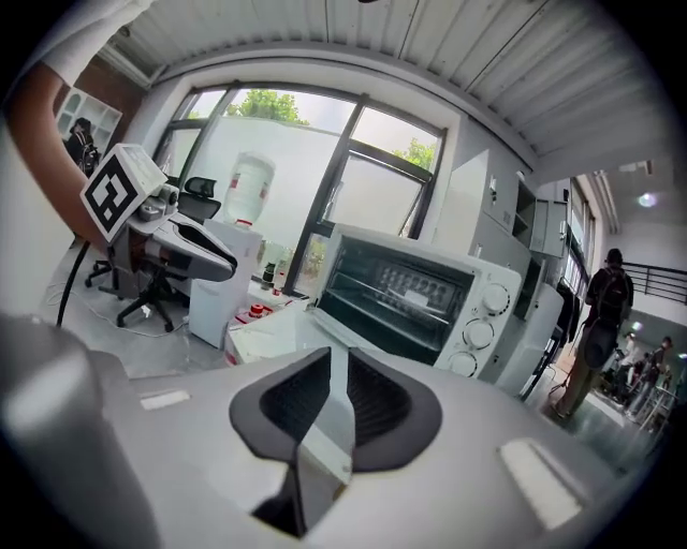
What's the camera depth reading for the spot at (396, 226)? No need to be exact. The depth is 59 inches.
Based on this photo, what's the distance between the spot at (206, 248) and the oven @ (413, 296)? No need to be exact. The distance is about 15 inches.
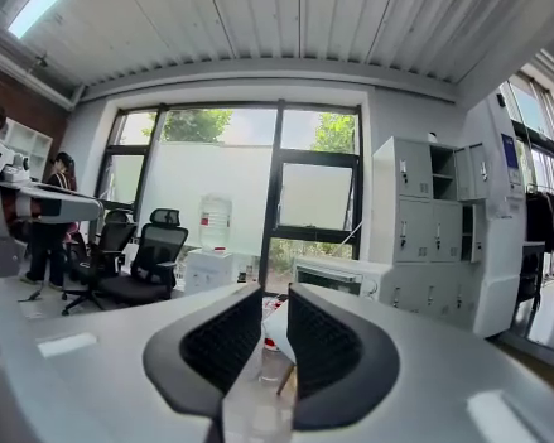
What's the camera depth reading for the oven @ (342, 275)? No need to be exact. The depth is 29 inches.
Based on this photo, what's the distance between the oven @ (342, 275) and the spot at (117, 160)? No need to be exact. The distance is about 124 inches.
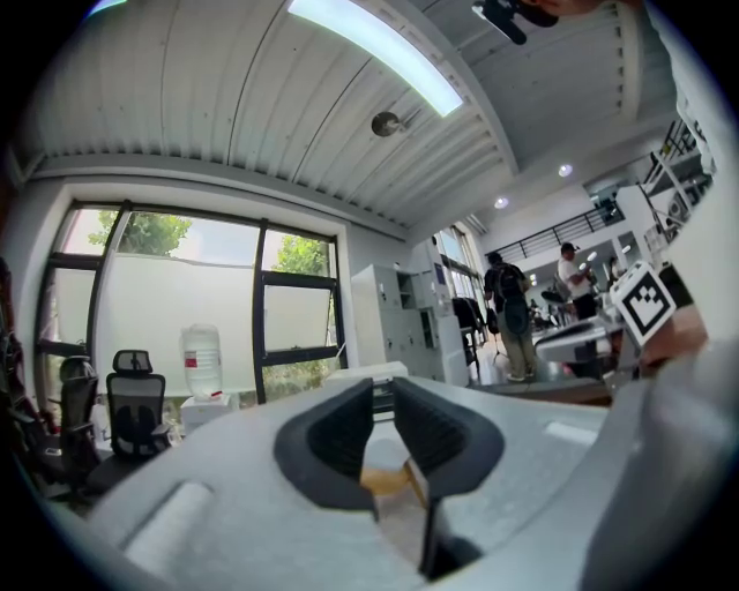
What's the camera depth reading for the spot at (260, 222)? No need to be exact. The depth is 65 inches.
Based on this photo, what's the distance between the spot at (504, 202) and the spot at (521, 374)? No need to be exact. The distance is about 246 inches.
